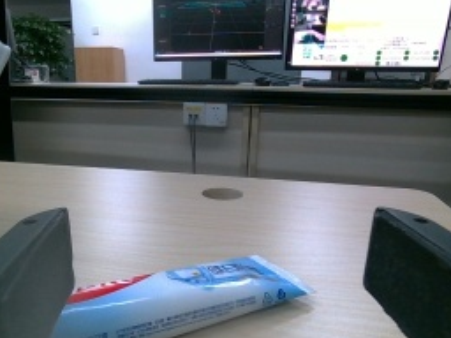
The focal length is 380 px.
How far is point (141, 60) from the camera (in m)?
3.079
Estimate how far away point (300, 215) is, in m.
0.393
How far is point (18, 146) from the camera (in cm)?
168.6
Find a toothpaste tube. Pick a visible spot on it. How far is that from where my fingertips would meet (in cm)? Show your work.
Where the fingertips would meet: at (216, 226), depth ≈ 11.2 cm
Toothpaste tube: at (122, 314), depth ≈ 18.9 cm
Ahead = object depth - fingertip depth = 18.9 - 11.2 = 7.7 cm
Right of the fingertips ≈ -4.0 cm
Down from the fingertips ≈ 4.8 cm
Straight-line distance = √(ahead² + right² + down²) = √(7.7² + (-4.0)² + 4.8²) = 9.9 cm
